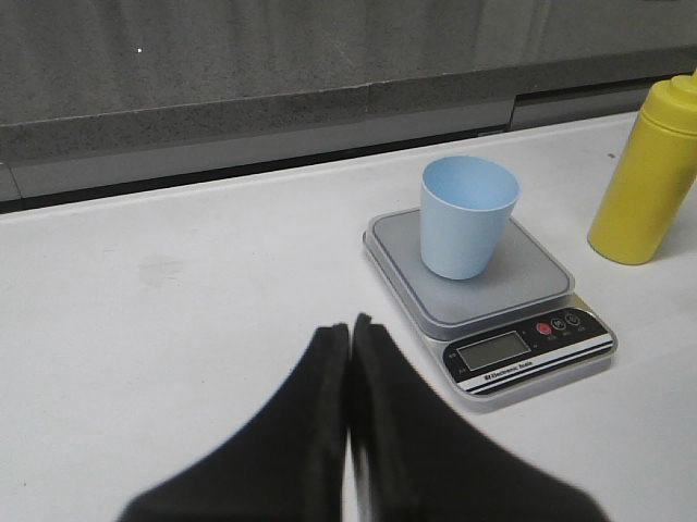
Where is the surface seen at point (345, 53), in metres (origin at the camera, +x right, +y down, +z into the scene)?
(-0.004, -0.225, 0.659)

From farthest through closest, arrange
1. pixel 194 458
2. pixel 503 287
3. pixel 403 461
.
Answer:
pixel 503 287 → pixel 194 458 → pixel 403 461

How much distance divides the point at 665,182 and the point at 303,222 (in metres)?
0.333

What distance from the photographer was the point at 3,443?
0.358m

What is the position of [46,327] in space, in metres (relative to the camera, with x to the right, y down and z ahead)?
(-0.245, 0.074, 0.435)

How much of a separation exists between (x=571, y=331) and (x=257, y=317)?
0.841 feet

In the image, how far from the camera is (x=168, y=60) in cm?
62.2

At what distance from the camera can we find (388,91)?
1.995ft

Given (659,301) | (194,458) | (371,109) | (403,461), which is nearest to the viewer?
(403,461)

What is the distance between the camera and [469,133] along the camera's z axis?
0.717 meters

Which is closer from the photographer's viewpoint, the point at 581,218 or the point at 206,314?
the point at 206,314

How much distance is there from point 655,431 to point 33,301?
1.636 ft

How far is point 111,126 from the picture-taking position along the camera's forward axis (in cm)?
52.4

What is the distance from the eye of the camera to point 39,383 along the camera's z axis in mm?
396

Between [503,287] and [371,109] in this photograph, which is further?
[371,109]

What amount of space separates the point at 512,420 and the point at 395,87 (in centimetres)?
38.0

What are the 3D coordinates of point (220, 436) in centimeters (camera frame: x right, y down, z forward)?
(-8.9, 13.8, 36.9)

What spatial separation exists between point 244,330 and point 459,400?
0.588 feet

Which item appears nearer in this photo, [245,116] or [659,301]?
[659,301]

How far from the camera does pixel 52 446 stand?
0.359 meters

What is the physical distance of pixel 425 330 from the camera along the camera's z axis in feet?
1.378

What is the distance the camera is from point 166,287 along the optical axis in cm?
47.6
